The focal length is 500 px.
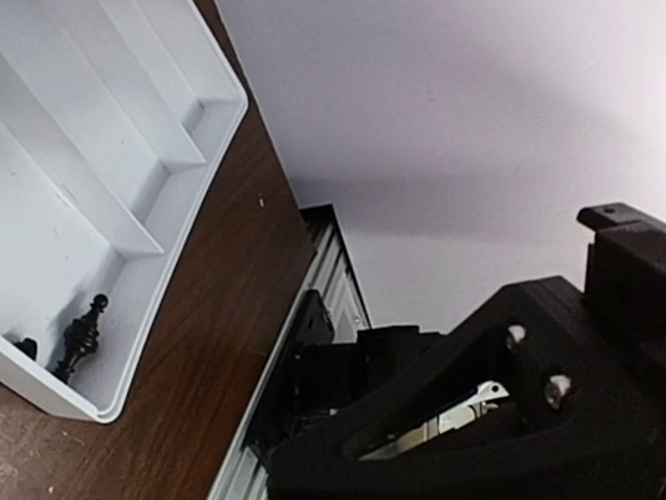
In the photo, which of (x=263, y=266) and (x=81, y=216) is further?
(x=263, y=266)

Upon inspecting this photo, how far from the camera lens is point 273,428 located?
411 mm

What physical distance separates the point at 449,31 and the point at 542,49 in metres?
0.094

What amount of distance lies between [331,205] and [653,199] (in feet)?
1.271

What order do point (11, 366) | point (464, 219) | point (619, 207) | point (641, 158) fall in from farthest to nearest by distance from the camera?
point (464, 219) > point (641, 158) > point (11, 366) > point (619, 207)

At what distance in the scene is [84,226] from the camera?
25.2 cm

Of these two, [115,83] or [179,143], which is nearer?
[115,83]

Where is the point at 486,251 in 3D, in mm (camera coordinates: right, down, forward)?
(190, 1, 597)

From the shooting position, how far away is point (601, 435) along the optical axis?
0.242ft

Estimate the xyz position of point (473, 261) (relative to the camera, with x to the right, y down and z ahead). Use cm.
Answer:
(17.7, 1.4, 61.1)

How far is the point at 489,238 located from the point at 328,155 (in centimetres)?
21.7

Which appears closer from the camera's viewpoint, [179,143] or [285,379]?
[179,143]

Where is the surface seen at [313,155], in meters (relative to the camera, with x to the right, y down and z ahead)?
(-0.021, -0.107, 0.559)

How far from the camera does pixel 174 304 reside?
32.5cm

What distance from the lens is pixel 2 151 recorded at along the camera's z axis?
0.203 metres

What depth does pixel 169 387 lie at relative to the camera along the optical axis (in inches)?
12.01

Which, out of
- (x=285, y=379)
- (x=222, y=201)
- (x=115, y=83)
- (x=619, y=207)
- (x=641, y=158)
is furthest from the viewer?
(x=641, y=158)

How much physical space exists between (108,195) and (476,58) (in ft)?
1.228

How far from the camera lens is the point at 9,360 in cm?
16.3

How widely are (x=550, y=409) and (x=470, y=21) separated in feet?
1.436

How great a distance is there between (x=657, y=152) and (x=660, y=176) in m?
0.030

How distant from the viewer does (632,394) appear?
0.254 feet

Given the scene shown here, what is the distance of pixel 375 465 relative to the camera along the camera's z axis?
0.091m
